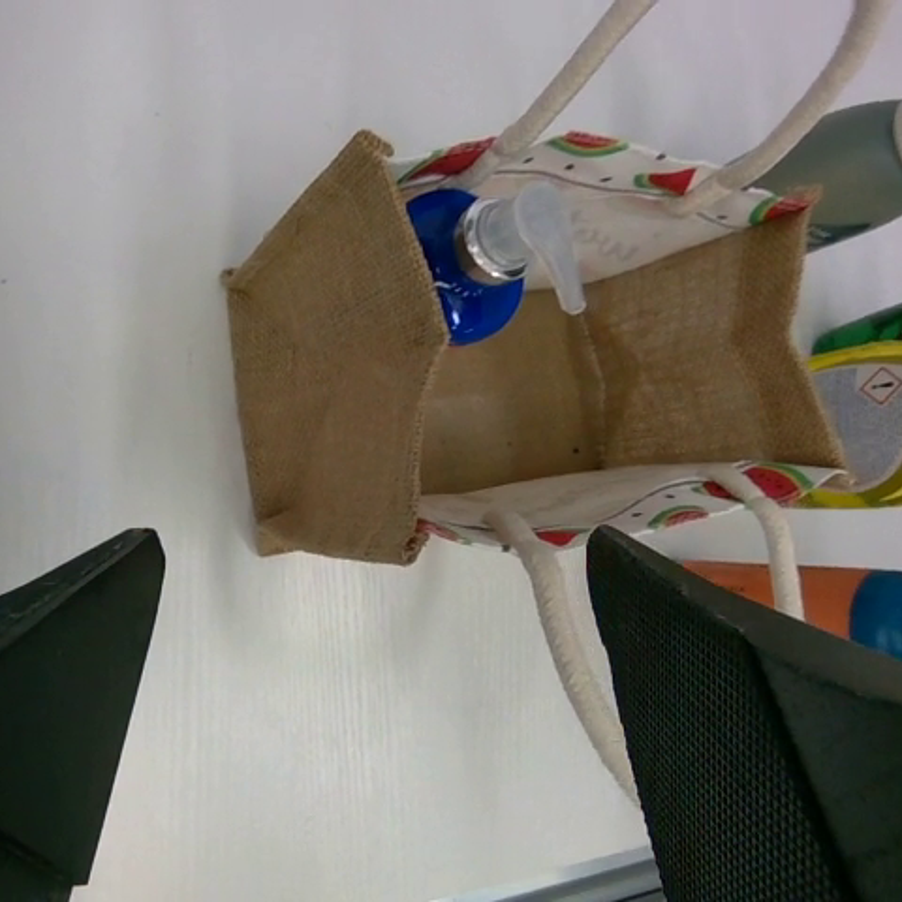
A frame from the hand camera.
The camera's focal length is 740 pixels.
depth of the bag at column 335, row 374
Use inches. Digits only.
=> 11.7
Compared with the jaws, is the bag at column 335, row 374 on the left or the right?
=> left
